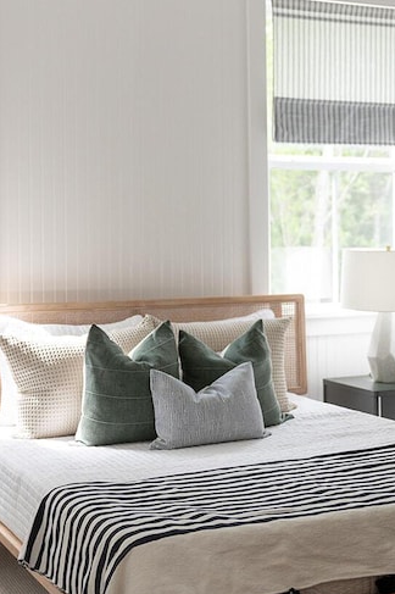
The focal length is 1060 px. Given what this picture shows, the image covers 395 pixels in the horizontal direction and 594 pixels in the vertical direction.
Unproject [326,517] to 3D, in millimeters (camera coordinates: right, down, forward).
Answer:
(345, 591, 2859)

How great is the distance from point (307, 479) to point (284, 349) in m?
1.68

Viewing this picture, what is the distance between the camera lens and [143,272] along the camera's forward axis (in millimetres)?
4916

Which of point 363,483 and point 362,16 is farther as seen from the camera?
point 362,16

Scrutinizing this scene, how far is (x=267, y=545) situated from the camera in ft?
9.02

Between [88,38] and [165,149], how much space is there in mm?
606

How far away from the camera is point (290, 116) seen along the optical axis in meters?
5.19

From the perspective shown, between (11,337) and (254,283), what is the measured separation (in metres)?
1.34

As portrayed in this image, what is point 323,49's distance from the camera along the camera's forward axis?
5259mm

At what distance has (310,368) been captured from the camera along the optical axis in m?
5.29

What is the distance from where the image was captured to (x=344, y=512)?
2.90 m

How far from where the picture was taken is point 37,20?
15.4ft

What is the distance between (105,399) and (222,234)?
1381 millimetres

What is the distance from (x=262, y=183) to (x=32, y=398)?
1.66 metres

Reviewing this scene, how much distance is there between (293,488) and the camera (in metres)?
3.14

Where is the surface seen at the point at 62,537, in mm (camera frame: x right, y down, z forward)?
(-377, 675, 3060)

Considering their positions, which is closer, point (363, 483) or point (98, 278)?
point (363, 483)

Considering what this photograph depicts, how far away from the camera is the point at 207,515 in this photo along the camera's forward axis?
286cm

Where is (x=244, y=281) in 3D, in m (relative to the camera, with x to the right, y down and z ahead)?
(0.23, -0.08, 5.11)

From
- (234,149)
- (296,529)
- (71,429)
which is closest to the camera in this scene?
(296,529)

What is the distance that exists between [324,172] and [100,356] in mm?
1921

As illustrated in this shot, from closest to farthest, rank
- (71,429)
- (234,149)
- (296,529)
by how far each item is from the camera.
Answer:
(296,529) → (71,429) → (234,149)
